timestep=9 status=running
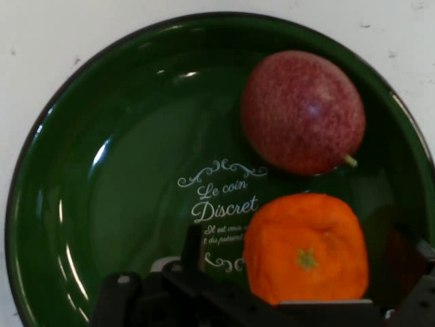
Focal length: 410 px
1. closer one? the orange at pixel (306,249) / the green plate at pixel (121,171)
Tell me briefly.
The orange.
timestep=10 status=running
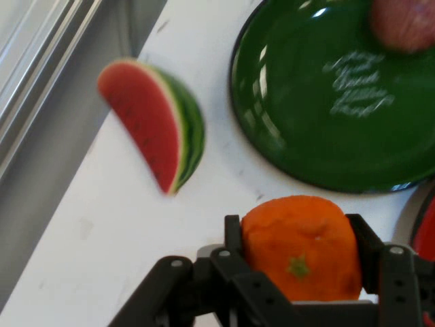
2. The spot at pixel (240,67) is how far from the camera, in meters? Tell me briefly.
Depth: 0.394 metres.
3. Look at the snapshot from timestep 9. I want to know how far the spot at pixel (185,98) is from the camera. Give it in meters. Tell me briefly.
It's 0.256 metres away.
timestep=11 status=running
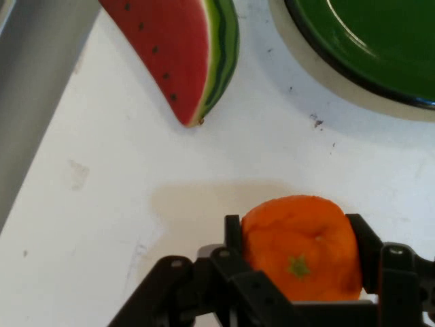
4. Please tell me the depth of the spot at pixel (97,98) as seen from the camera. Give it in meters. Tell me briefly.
0.320 metres, roughly.
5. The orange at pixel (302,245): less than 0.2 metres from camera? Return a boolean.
True
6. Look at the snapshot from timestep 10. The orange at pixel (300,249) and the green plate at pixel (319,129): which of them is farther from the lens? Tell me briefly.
I think the green plate.
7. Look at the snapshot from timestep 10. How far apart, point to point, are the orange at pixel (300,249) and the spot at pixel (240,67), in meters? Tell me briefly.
Somewhere around 0.273 metres.
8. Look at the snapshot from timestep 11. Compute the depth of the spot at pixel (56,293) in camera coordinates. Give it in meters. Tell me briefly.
The spot at pixel (56,293) sits about 0.311 metres away.
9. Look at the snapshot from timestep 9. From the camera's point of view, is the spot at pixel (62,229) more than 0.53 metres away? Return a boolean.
False
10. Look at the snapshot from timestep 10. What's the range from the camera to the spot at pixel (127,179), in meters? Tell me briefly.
It's roughly 0.422 metres from the lens.
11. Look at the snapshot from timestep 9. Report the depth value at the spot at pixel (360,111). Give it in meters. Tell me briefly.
That's 0.199 metres.
